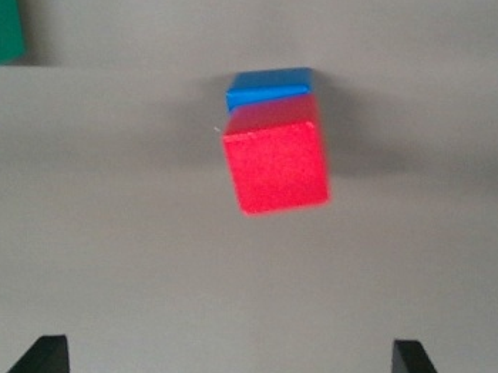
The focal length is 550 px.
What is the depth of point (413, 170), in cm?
37.6
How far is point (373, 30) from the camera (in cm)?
34.4
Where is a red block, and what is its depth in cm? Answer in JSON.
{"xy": [273, 137], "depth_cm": 27.6}
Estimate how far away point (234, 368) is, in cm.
45.8
